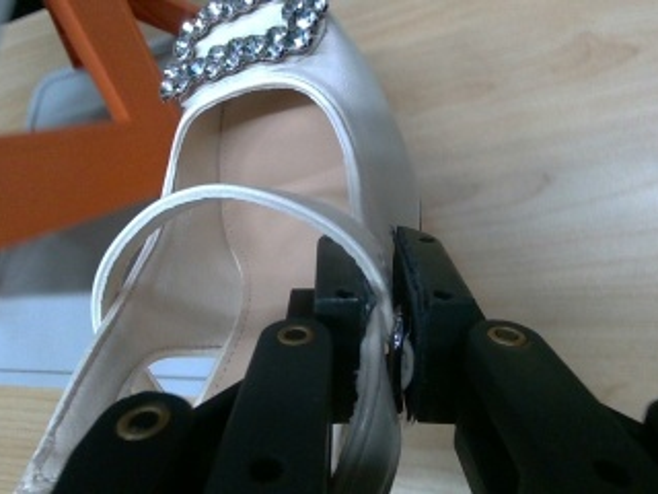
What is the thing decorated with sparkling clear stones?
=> It is a white shoe with a strap.
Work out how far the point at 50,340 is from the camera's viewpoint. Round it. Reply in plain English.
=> The point at 50,340 sits 12 inches from the camera.
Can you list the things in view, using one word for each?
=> shoe, gripper, strap, buckle, frame, surface
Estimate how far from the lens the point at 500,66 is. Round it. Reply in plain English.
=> The camera is separated from the point at 500,66 by 9 inches.
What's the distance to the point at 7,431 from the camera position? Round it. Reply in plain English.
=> Looking through the camera, the point at 7,431 is about 12 inches away.
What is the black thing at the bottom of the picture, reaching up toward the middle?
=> a two-fingered gripper
